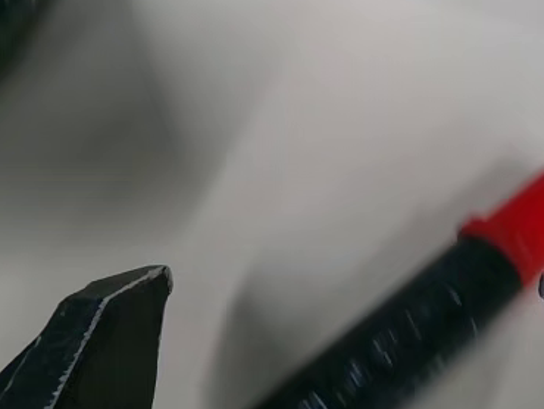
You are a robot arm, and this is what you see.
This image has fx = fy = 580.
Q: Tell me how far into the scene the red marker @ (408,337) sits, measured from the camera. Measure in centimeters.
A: 11.2
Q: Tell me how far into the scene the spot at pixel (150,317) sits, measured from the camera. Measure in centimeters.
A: 9.3
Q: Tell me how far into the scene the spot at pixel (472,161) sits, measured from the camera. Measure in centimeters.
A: 14.9
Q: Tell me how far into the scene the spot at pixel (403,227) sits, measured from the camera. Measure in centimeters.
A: 14.1
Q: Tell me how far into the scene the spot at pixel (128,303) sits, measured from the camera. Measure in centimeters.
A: 8.2
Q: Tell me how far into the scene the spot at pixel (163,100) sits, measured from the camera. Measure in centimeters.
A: 16.5
